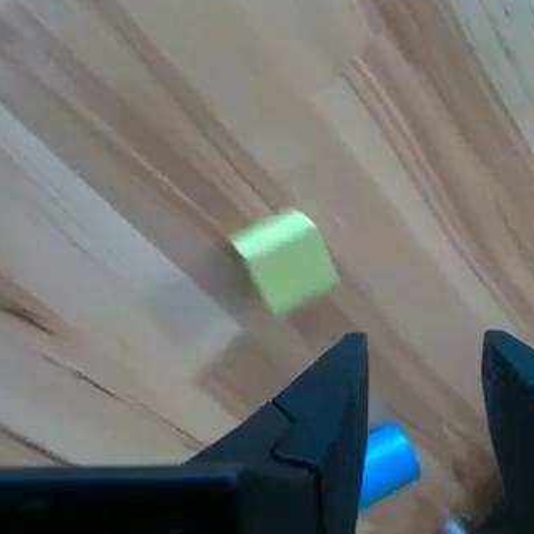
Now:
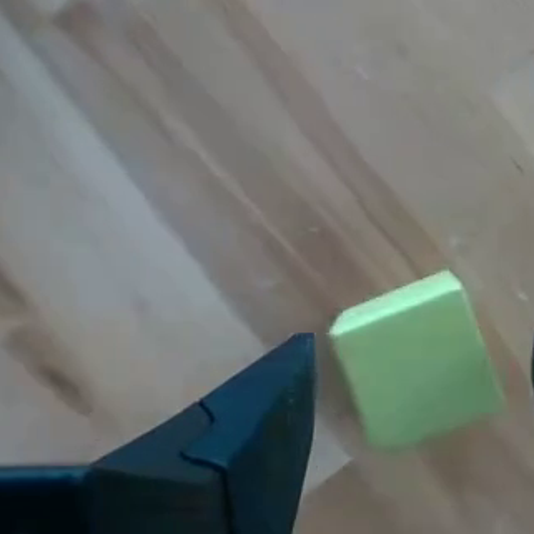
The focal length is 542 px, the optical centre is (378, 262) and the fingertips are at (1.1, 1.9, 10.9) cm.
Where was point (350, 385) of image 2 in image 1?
[256, 284]
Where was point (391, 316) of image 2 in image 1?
[277, 245]
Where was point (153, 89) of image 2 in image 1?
[72, 92]
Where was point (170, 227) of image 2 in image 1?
[95, 190]
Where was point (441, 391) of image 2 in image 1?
[308, 280]
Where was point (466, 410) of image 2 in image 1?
[322, 288]
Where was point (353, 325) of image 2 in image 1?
[255, 251]
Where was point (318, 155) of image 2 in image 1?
[199, 133]
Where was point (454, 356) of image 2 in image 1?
[312, 260]
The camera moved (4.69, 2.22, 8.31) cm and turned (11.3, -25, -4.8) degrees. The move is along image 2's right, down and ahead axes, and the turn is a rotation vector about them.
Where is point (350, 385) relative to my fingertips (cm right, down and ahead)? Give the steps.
In image 1: (256, 284)
Lens distortion: small
Corrected for the turn = (256, 284) rotated by (-11.3, 25, 4.8) degrees = (491, 394)
Disparity in x = 491 - 350 = 141 px
Pixels from centre = 491 - 378 = 113 px
Depth = (focal length × move right - pixels from centre × move ahead) / disparity = (542 × 4.69 - 113 × 8.31) / 141 = (2541.98 - 939.03) / 141 = 1602.95 / 141 = 11.4 cm
Right of the camera = (x - centre x) × depth / focal length = (350 - 378) × 11.4 / 542 = -0.6 cm
Down from the camera = (y - centre y) × depth / focal length = (385 - 262) × 11.4 / 542 = 2.6 cm
Offset = (right, down, depth) - fingertips = (-0.6, 2.6, 11.4) - (1.1, 1.9, 10.9) = (-1.7, 0.7, 0.5) cm
Between the fingers? yes
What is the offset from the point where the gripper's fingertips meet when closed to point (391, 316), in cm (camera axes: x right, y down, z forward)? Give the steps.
In image 1: (277, 245)
Lens distortion: small
Corrected for the turn = (277, 245) rotated by (-11.3, 25, 4.8) degrees = (516, 357)
Disparity in x = 516 - 391 = 125 px
Pixels from centre = 516 - 378 = 138 px
Depth = (focal length × move right - pixels from centre × move ahead) / disparity = (542 × 4.69 - 138 × 8.31) / 125 = (2541.98 - 1146.78) / 125 = 1395.2 / 125 = 11.2 cm
Right of the camera = (x - centre x) × depth / focal length = (391 - 378) × 11.2 / 542 = 0.3 cm
Down from the camera = (y - centre y) × depth / focal length = (316 - 262) × 11.2 / 542 = 1.1 cm
Offset = (right, down, depth) - fingertips = (0.3, 1.1, 11.2) - (1.1, 1.9, 10.9) = (-0.8, -0.8, 0.3) cm
Between the fingers? yes
